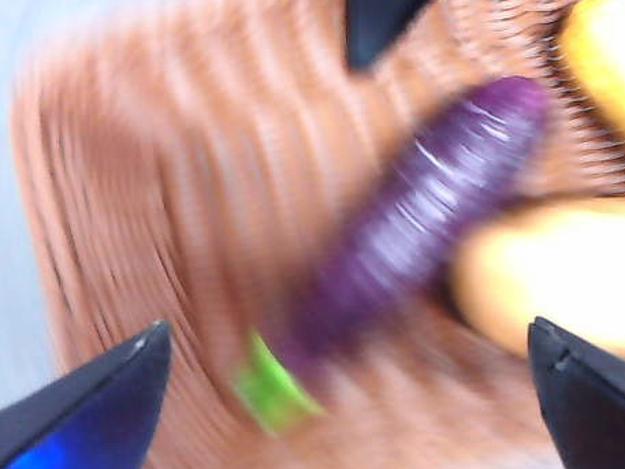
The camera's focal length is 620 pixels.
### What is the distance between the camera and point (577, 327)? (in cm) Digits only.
23.9

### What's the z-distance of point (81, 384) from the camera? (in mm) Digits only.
85

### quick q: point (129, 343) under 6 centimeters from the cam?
nope

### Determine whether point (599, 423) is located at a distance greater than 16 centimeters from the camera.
nope

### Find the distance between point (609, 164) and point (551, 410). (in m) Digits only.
0.221

